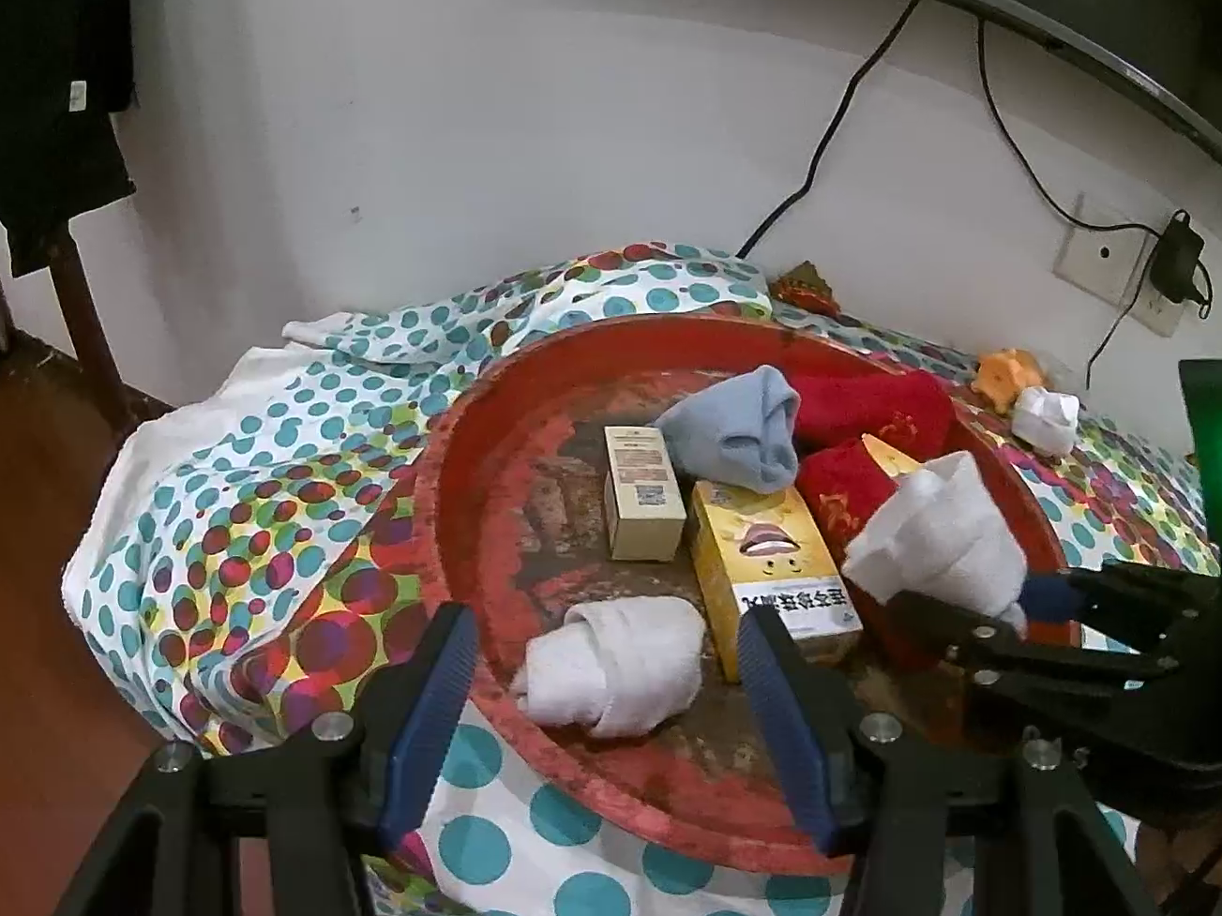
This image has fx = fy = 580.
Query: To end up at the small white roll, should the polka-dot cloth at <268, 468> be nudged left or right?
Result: Right.
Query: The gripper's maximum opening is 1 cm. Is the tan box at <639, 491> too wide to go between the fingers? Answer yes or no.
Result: Yes.
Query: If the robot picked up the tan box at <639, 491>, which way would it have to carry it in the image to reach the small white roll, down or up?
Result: Down.
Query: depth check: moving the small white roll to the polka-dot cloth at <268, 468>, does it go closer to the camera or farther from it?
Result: Farther.
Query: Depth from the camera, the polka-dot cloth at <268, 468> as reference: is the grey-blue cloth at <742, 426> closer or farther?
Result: Closer.
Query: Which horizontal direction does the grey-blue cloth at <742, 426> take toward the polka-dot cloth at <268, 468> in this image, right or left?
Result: Left.
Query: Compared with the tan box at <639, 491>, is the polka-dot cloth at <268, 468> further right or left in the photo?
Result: Left.
